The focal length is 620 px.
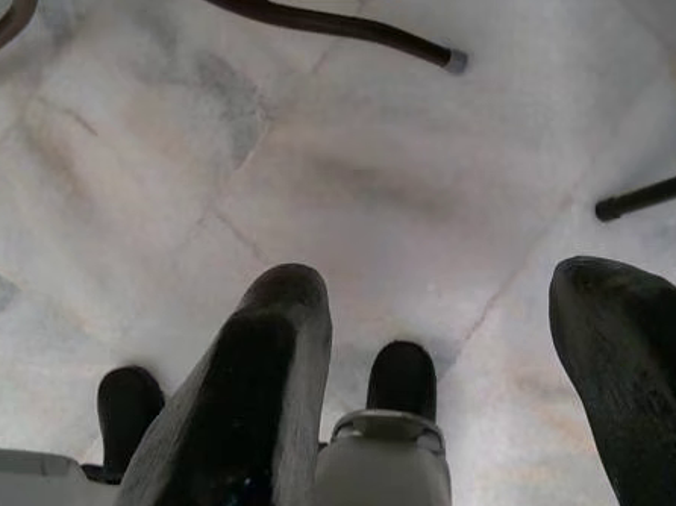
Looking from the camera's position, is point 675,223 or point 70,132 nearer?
point 675,223

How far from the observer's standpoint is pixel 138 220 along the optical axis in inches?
27.70

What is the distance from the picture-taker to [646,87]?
646 mm

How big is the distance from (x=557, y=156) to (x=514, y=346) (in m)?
0.209

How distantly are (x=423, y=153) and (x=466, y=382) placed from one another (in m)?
0.249

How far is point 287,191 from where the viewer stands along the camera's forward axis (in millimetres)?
684

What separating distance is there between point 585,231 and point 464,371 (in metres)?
0.197

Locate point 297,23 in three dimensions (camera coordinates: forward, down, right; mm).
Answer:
(582, -218, -38)

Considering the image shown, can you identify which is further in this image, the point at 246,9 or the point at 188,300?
the point at 188,300

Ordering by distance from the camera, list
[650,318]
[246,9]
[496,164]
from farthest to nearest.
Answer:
[496,164] → [246,9] → [650,318]

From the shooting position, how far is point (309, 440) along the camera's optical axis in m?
0.080

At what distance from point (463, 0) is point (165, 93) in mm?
360

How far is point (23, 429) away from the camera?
2.256 ft

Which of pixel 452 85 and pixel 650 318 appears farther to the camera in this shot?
pixel 452 85

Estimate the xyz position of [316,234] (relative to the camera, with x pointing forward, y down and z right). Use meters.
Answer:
(0.673, -0.020, -0.023)

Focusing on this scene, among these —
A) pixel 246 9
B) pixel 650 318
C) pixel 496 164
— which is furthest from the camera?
pixel 496 164

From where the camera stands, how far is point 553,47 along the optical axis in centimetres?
66.6

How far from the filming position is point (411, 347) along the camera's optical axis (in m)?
0.638

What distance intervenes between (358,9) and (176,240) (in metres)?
0.336

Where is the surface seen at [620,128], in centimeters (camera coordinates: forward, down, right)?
(64.4, -13.5, 30.7)

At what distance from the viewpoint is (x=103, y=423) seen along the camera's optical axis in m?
0.645

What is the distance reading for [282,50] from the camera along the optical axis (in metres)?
0.709

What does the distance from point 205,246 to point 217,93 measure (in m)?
0.179
